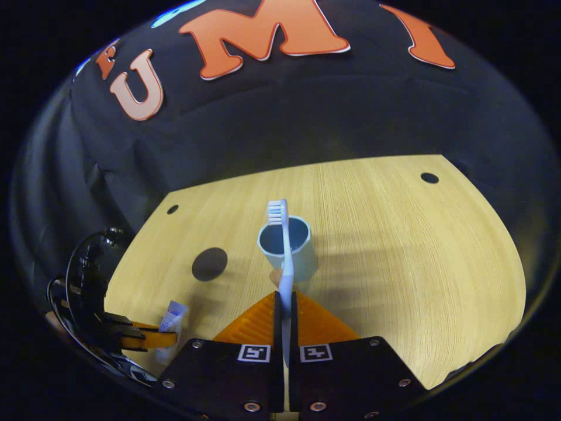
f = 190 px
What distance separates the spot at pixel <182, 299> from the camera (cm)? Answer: 32.7 cm
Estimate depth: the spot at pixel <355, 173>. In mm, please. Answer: 504 mm
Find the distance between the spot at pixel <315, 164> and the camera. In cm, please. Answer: 58.9 cm
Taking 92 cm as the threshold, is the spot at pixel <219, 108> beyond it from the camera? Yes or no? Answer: no
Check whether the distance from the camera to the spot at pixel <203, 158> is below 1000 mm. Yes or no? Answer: yes
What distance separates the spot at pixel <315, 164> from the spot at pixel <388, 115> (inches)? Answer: 11.9 in
